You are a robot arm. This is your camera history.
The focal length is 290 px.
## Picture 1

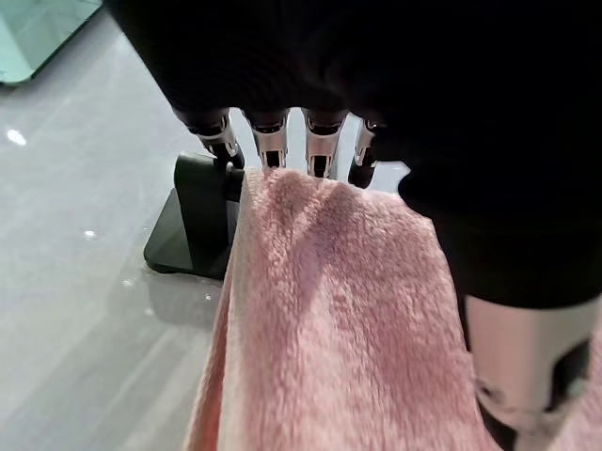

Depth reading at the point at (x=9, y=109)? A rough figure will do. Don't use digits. twenty-two centimetres
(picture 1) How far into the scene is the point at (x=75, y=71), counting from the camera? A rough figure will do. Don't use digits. twenty-five centimetres
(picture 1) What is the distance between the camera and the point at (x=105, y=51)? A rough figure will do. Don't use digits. twenty-eight centimetres
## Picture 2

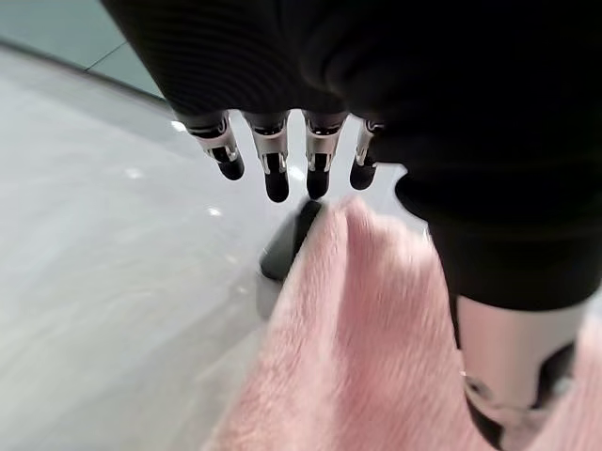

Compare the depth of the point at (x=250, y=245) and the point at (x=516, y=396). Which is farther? the point at (x=250, y=245)
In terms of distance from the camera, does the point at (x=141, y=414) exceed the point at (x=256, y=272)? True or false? false
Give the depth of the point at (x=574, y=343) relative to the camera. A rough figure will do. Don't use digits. seven centimetres
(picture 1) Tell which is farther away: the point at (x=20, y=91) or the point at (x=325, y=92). the point at (x=20, y=91)
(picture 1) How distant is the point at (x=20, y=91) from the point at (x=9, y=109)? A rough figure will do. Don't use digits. two centimetres
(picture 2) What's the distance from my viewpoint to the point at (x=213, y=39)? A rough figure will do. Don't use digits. seven centimetres
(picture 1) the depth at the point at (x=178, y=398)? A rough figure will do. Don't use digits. fifteen centimetres
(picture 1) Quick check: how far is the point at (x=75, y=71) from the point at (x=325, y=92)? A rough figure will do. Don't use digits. twenty-nine centimetres
